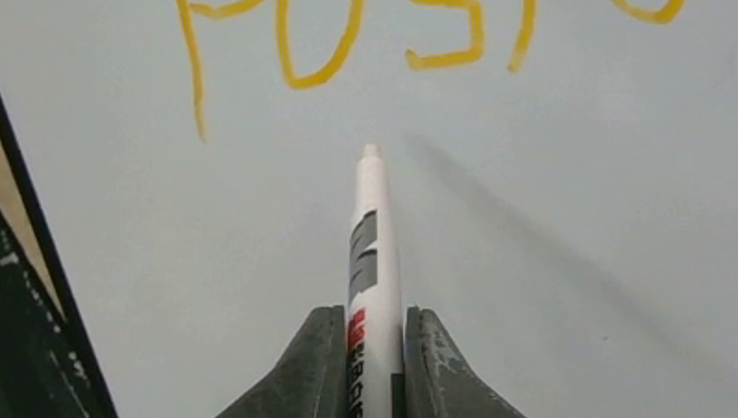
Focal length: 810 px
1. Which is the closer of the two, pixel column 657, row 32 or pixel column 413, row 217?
Pixel column 657, row 32, by the look of it.
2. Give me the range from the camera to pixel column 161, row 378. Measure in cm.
About 29.1 cm from the camera.
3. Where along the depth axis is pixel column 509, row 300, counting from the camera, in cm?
Maybe 25.1 cm.
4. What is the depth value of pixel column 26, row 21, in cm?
Approximately 25.5 cm.
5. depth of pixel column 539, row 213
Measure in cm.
Roughly 23.8 cm from the viewpoint.
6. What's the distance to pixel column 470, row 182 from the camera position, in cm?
I'd estimate 24.0 cm.
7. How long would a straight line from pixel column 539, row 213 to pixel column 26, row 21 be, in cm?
About 17.1 cm.
